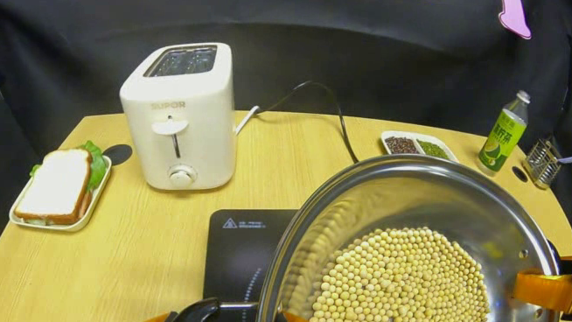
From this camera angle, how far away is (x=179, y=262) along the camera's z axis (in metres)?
0.263

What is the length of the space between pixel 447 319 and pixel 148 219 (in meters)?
0.343

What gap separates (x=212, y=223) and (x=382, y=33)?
0.589 metres

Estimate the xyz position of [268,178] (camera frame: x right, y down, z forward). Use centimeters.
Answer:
(-2.5, 2.9, 39.7)

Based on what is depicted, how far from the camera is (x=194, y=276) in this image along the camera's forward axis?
25.3 cm

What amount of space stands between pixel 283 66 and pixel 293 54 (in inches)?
1.43

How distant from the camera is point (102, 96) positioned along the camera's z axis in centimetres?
52.2

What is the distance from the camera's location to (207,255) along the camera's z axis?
23.4 cm

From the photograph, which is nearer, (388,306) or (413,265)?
(388,306)

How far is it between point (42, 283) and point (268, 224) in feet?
0.901

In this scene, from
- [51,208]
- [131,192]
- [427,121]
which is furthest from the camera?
[427,121]

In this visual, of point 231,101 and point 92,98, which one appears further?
point 92,98

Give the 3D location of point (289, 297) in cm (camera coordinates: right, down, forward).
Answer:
(0.5, 9.0, 14.7)

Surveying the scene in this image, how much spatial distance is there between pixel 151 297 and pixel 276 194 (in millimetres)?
215

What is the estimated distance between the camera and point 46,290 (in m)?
0.190

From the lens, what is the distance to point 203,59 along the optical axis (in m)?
0.342

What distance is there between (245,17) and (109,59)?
30.0 cm

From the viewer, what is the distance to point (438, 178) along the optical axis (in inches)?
8.16

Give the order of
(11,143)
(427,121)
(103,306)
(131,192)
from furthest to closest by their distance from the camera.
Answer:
(427,121)
(11,143)
(131,192)
(103,306)

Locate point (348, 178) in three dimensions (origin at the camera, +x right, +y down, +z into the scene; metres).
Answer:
(0.041, 0.012, 0.179)

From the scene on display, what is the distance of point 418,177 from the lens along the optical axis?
20.6 cm

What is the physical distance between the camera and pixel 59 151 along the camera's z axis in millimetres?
310

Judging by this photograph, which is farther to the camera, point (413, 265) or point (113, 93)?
point (113, 93)
